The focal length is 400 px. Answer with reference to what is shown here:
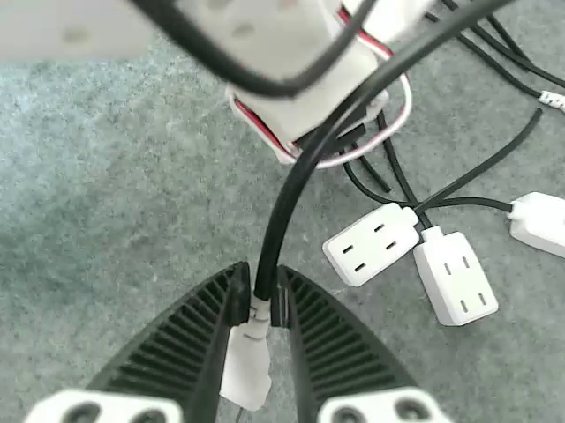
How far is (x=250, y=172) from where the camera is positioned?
0.790 ft

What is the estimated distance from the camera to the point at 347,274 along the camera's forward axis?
214 millimetres

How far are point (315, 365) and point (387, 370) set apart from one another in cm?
1.6

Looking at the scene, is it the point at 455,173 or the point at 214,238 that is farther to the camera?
the point at 455,173

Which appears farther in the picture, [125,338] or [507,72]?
[507,72]

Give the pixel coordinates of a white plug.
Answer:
(248, 365)

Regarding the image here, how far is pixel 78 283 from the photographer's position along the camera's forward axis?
0.715ft

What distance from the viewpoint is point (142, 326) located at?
0.219 meters

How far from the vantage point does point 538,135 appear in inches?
10.68

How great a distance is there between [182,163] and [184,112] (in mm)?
32

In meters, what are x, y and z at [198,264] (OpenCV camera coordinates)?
(-0.053, 0.030, 0.227)

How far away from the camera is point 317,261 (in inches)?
9.28

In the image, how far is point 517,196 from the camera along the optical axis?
0.851ft

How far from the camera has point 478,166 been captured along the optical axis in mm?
258

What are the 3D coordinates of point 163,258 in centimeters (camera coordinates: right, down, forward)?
(-7.2, 2.6, 22.6)

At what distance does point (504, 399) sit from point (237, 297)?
0.666ft

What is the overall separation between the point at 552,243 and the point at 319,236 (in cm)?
13.9

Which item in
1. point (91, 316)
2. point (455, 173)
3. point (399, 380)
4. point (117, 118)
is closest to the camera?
point (399, 380)
